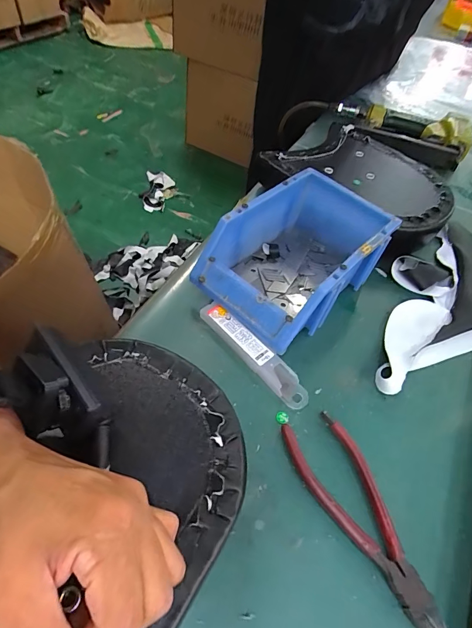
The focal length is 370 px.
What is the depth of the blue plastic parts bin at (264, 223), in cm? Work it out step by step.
Edge pixels: (345, 188), (233, 316)
Real size ≈ 17.3 cm
Size in pixels = √((345 - 233)² + (316 - 188)²) = 170 px
Distance from the camera = focal length × real size / size in pixels = 370 × 17.3 / 170 = 37.7 cm
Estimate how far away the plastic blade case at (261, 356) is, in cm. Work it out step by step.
Edge pixels: (207, 304), (306, 405)
Real size ≈ 13.0 cm
Size in pixels = √((306 - 207)² + (405 - 304)²) = 141 px
Distance from the camera = focal length × real size / size in pixels = 370 × 13.0 / 141 = 34.1 cm
